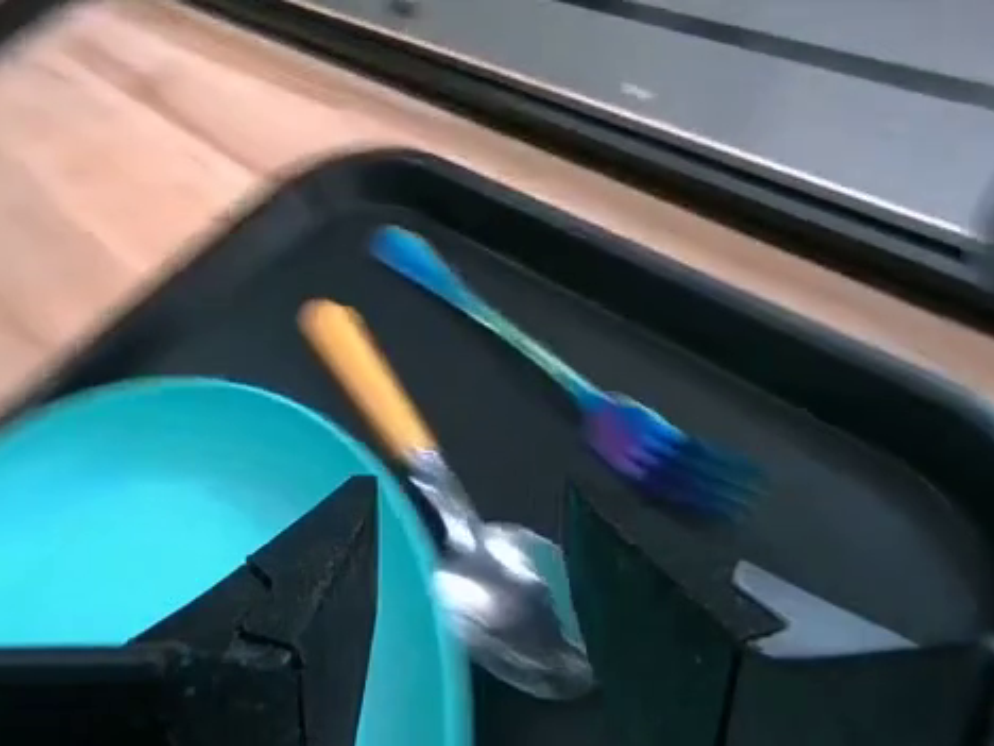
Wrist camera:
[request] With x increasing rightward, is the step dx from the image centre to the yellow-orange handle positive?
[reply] No.
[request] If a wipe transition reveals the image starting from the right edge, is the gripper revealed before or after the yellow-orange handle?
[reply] Before.
